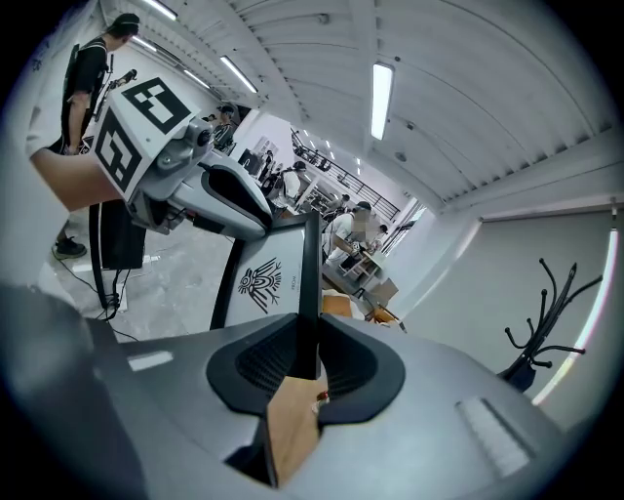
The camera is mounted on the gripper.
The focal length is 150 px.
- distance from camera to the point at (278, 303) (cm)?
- Maybe 11.5 cm.
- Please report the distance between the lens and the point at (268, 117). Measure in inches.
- It's 159.7 in away.
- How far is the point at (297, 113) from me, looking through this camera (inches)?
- Maybe 115.8 in.
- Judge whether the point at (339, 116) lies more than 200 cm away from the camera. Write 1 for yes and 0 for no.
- 1
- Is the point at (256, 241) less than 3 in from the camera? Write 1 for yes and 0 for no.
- 0
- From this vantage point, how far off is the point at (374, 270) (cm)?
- I'd say 319.3 cm.
